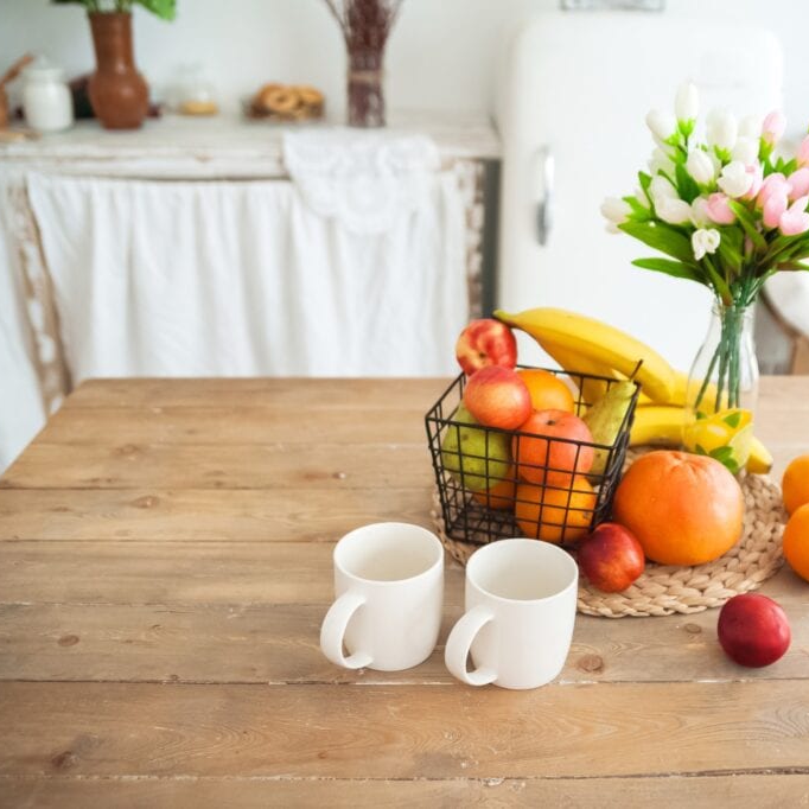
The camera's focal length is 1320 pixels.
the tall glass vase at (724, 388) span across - 0.2 feet
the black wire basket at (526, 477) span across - 0.5 feet
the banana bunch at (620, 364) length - 1.0 feet
